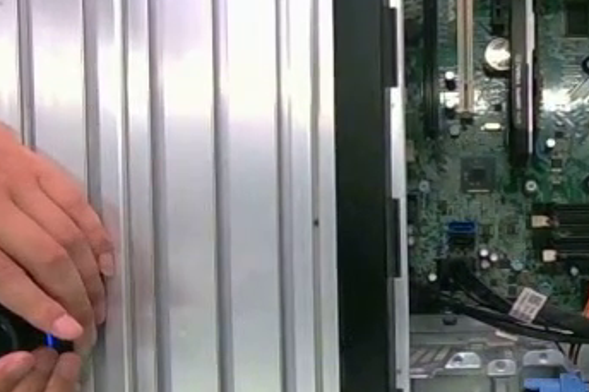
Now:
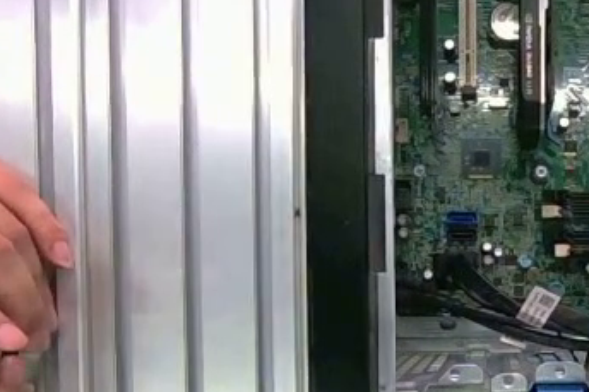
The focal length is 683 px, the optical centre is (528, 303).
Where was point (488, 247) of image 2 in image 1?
[485, 253]
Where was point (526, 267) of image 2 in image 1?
[518, 270]
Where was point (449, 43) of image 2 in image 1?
[449, 74]
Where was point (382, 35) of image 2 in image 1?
[396, 84]
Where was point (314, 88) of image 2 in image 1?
[342, 129]
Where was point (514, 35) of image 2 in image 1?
[506, 66]
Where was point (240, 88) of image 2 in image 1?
[264, 113]
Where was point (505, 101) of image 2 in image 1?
[499, 124]
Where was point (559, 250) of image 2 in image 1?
[546, 255]
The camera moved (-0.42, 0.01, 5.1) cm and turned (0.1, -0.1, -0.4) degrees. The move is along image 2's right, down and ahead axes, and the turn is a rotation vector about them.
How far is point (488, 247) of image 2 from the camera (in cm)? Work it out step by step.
Match in image 1: (485, 253)
Lens distortion: small
Without the rotation = (485, 253) rotated by (-0.1, 0.1, 0.4) degrees = (487, 254)
Disparity in y = 254 - 247 = 7 px, too small to triangulate
Estimated depth: about 36.2 cm
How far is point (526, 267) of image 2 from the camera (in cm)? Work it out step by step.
Match in image 1: (518, 270)
Lens distortion: small
Without the rotation = (518, 270) rotated by (-0.1, 0.1, 0.4) degrees = (519, 271)
Disparity in x = 519 - 526 = -7 px, too small to triangulate
Estimated depth: about 37.2 cm
